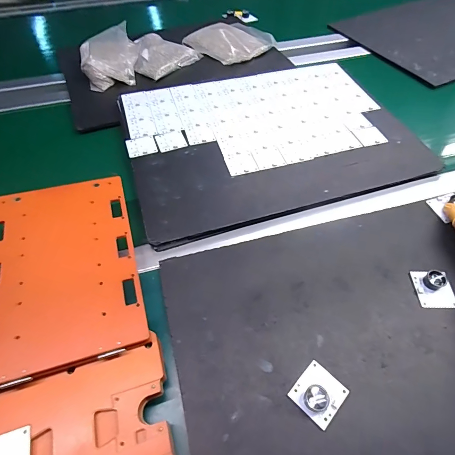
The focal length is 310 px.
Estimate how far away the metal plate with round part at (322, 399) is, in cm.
30.9
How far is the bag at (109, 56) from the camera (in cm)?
67.1
